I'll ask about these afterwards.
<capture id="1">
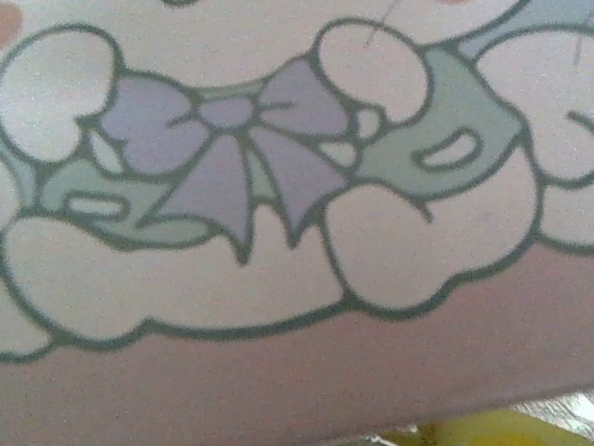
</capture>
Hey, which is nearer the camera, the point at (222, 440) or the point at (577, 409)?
point at (222, 440)
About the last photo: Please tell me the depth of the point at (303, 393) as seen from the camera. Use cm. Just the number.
3.2
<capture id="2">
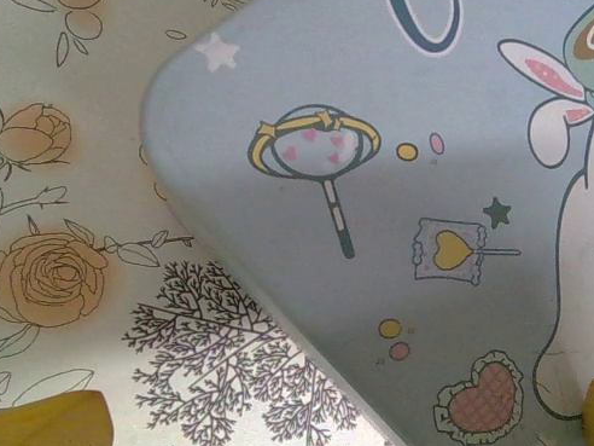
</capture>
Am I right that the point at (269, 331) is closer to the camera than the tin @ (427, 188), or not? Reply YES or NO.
NO
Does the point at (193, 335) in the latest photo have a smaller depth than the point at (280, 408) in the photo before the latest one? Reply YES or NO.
NO
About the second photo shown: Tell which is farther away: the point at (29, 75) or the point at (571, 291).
point at (29, 75)
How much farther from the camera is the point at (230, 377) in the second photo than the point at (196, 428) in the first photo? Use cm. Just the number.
11.1
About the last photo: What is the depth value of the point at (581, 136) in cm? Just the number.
9.1
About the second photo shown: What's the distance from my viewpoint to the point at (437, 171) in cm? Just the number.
8.2
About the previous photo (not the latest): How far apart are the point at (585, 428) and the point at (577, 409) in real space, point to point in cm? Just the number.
0.5
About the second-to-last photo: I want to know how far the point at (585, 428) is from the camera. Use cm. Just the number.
10.2
